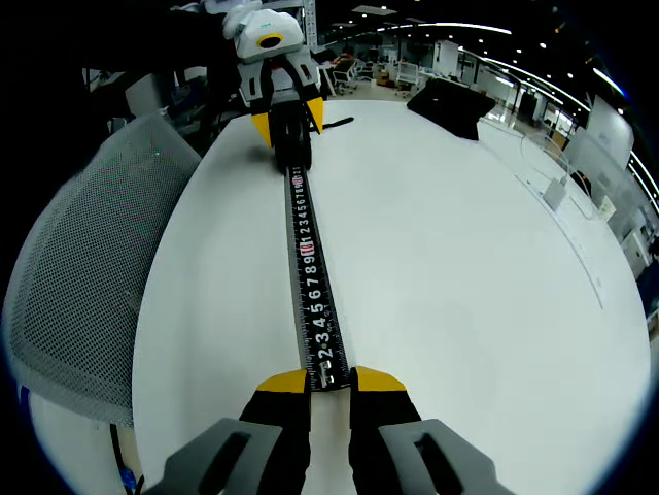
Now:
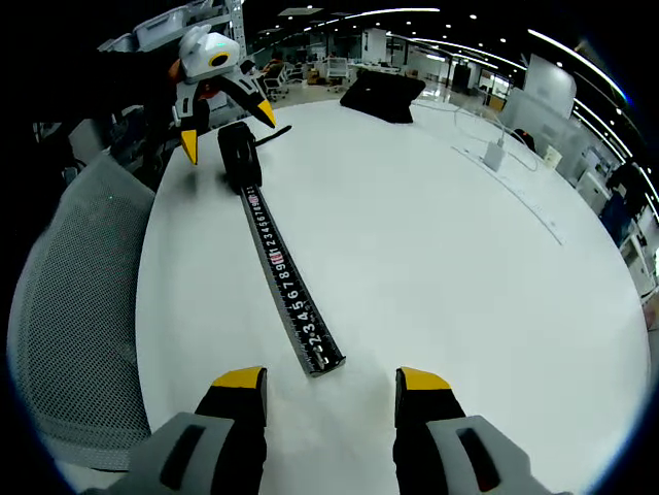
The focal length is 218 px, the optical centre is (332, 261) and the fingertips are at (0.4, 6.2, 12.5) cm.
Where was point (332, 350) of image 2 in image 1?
[341, 370]
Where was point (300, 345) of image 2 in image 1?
[306, 356]
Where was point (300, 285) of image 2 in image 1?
[325, 285]
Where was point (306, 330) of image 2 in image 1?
[318, 339]
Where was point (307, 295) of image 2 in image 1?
[330, 299]
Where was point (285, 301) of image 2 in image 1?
[304, 301]
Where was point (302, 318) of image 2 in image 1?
[317, 324]
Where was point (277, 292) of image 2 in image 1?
[297, 288]
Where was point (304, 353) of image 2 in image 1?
[309, 365]
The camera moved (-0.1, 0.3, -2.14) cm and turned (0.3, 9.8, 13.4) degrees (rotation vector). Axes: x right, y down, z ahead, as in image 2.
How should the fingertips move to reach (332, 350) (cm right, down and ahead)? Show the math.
Same point in image 1: (341, 370)
Lens distortion: too large to triangulate
Depth by eye ≈ 13.9 cm
Right of the camera ≈ 0.0 cm
Down from the camera ≈ 6.0 cm
From the fingertips = (right, down, depth) − fingertips = (0.0, 6.0, 13.9) − (0.4, 6.2, 12.5) = (-0.4, -0.2, 1.4) cm
Between the fingers? maybe
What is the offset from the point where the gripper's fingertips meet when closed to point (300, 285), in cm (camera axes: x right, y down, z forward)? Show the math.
Same point in image 1: (325, 285)
Lens distortion: small
Without the rotation = (325, 285) rotated by (-0.3, -9.8, -13.4) degrees = (293, 292)
Disparity in x = 293 − 300 = -7 px, too small to triangulate
Depth by eye ≈ 17.2 cm
Right of the camera = (x − centre x) × depth / focal length = (300 − 332) × 17.2 / 218 = -2.5 cm
Down from the camera = (y − centre y) × depth / focal length = (285 − 261) × 17.2 / 218 = 1.9 cm
From the fingertips = (right, down, depth) − fingertips = (-2.5, 1.9, 17.2) − (0.4, 6.2, 12.5) = (-2.9, -4.3, 4.7) cm
Between the fingers? no
